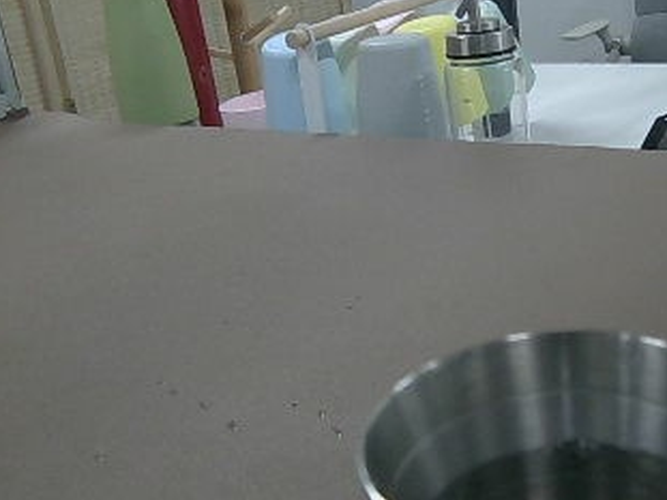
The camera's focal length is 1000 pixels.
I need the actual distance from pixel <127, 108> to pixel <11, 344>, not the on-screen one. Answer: approximately 50.1 centimetres
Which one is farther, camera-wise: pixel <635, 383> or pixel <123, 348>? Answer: pixel <123, 348>
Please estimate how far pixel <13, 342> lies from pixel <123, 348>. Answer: approximately 5.9 centimetres
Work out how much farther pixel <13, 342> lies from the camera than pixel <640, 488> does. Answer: approximately 34.6 centimetres
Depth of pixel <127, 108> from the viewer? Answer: approximately 94.2 centimetres
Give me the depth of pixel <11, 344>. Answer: approximately 47.4 centimetres
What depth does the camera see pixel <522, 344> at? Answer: approximately 13.6 centimetres
